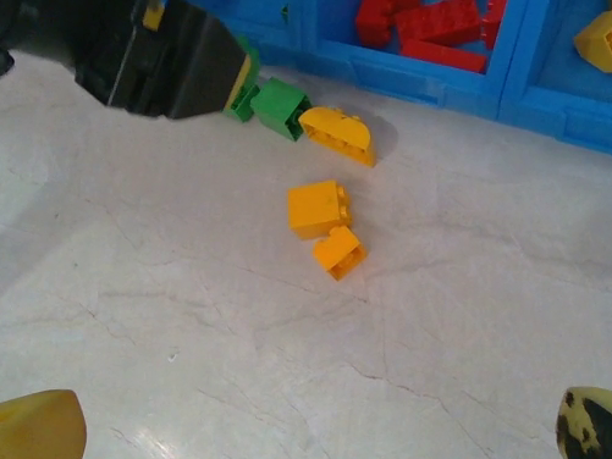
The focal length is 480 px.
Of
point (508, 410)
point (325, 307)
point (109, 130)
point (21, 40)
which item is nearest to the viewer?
point (21, 40)

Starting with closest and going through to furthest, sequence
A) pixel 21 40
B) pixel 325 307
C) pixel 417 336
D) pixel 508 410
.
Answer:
pixel 21 40 → pixel 508 410 → pixel 417 336 → pixel 325 307

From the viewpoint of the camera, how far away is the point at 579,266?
0.32 metres

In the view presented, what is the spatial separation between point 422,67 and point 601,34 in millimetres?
128

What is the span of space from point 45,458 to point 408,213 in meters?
0.31

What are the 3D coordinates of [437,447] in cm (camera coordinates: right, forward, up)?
(8.6, 30.8, -14.2)

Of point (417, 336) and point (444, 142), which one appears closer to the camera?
point (417, 336)

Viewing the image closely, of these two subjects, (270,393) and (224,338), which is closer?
(270,393)

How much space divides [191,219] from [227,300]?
0.274 feet

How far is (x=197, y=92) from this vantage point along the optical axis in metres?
0.26

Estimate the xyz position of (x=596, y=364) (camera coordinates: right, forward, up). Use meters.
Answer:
(0.184, 0.297, -0.085)

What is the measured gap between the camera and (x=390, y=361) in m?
0.33

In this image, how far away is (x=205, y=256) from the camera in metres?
0.40

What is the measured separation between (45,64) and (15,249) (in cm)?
22.0

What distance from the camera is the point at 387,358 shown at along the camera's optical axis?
0.34m

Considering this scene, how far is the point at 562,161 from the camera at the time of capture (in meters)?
0.34

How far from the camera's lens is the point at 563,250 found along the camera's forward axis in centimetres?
32.4

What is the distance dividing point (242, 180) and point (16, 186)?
25.3cm

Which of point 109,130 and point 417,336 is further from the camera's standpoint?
point 109,130

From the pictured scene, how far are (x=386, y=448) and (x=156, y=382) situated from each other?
18.4 centimetres

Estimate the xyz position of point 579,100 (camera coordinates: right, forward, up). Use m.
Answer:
(0.172, 0.298, 0.081)

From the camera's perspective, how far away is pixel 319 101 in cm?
42.0

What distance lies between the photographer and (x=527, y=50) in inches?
11.32
